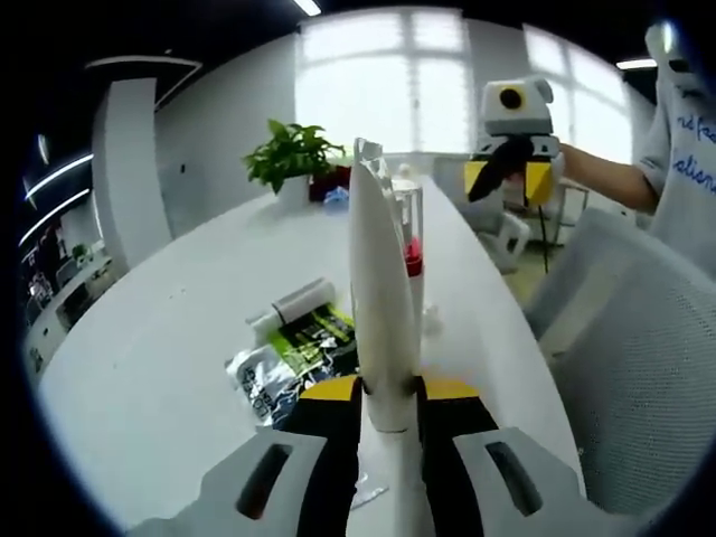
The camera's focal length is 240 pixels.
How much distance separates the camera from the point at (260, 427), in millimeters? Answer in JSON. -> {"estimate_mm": 154}
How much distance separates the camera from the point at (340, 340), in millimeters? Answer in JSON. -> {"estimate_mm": 245}
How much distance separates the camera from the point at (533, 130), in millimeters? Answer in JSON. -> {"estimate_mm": 161}
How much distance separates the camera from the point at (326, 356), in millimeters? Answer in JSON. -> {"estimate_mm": 225}
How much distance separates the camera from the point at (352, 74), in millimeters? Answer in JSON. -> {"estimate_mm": 1600}
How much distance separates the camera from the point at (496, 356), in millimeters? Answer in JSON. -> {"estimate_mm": 213}
